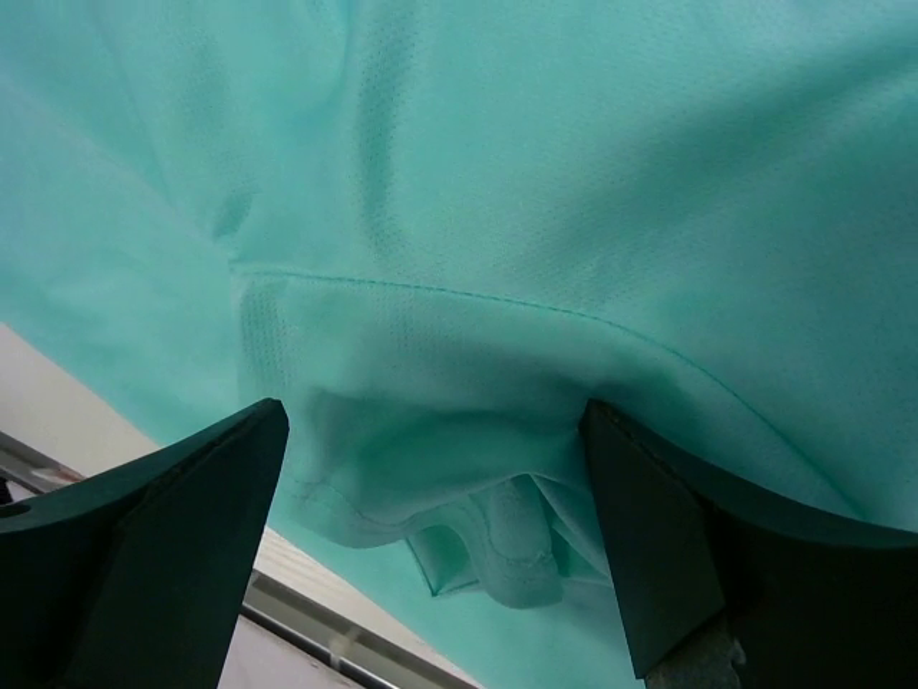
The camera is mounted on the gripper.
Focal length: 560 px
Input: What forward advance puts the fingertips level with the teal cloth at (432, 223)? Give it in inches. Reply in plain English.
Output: 1.4 in more.
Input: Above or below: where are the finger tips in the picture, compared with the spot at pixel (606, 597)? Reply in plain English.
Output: The finger tips appear above the spot at pixel (606, 597) in the picture.
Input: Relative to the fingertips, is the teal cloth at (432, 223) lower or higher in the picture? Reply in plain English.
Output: The teal cloth at (432, 223) is higher in the picture.
